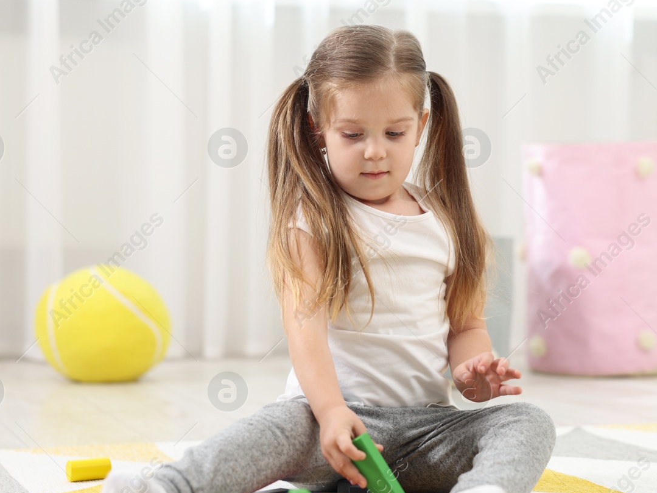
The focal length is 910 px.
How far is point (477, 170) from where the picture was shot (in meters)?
2.05

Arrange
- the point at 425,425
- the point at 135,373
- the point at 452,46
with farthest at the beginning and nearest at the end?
the point at 452,46, the point at 135,373, the point at 425,425

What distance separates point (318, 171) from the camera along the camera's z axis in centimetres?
92

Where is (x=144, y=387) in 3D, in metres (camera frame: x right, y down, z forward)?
(-0.32, 0.25, 1.58)

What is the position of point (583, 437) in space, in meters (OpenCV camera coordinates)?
(0.32, 0.24, 1.15)

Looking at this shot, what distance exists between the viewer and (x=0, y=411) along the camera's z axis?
1343 millimetres

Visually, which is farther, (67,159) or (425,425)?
(67,159)

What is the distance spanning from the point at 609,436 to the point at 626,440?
0.09 feet

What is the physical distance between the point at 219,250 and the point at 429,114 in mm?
999

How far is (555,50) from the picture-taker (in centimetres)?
214

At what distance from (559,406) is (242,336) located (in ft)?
2.67

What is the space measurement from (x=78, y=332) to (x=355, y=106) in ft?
2.98

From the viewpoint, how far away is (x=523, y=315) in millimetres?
2086

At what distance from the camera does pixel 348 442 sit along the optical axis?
0.75 meters

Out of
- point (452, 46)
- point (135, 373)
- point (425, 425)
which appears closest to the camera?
point (425, 425)

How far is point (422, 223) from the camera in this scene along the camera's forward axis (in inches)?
37.0

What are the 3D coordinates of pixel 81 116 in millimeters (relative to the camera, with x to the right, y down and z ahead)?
(-508, -267, 1901)

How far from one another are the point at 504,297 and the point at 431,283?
801 mm

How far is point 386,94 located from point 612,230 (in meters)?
1.00

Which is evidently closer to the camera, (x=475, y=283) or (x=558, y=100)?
(x=475, y=283)

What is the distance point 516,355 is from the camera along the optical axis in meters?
2.05

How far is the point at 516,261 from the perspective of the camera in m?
1.93

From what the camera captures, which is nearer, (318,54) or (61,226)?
(318,54)
